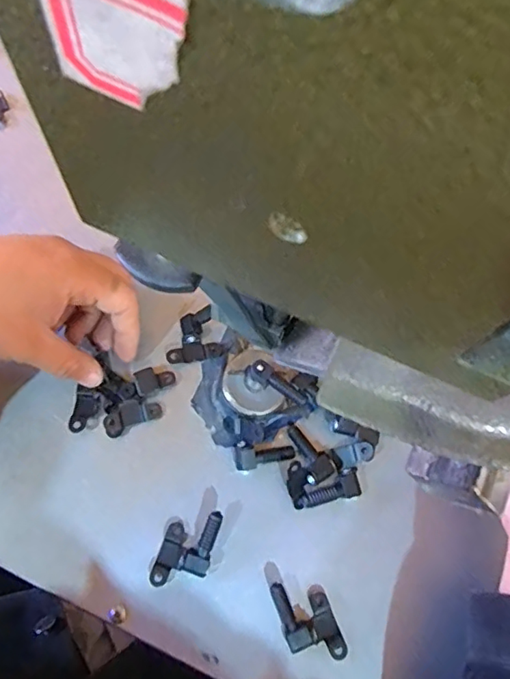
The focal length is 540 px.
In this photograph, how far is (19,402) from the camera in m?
0.332

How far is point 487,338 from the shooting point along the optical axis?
99mm

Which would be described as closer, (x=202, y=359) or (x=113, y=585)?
(x=113, y=585)

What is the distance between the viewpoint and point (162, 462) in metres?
0.328

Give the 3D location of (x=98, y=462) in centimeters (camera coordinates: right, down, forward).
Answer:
(-9.4, 7.4, 32.6)

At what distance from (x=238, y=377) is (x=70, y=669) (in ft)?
0.861

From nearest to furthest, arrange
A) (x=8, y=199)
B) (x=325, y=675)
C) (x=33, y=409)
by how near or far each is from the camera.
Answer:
(x=325, y=675) < (x=33, y=409) < (x=8, y=199)

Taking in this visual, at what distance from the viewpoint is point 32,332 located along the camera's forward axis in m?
0.285

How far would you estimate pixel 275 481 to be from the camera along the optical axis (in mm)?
325

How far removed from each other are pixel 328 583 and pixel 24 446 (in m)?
0.196

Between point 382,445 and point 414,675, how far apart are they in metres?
0.128

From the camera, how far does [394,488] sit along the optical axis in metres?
0.323

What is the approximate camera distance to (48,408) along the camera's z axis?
331mm

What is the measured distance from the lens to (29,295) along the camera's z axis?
0.275m

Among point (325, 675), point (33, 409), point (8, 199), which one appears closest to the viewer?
point (325, 675)

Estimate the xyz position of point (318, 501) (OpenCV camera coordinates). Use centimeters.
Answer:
(3.7, 9.3, 31.3)

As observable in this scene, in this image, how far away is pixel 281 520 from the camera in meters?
0.319

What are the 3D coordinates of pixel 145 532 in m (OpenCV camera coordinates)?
(-0.064, 0.112, 0.315)

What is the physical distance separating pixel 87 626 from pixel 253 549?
1.203ft

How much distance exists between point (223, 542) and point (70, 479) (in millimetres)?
99

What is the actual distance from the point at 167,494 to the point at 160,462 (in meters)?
0.019

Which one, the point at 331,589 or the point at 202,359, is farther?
the point at 202,359

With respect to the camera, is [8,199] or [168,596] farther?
[8,199]
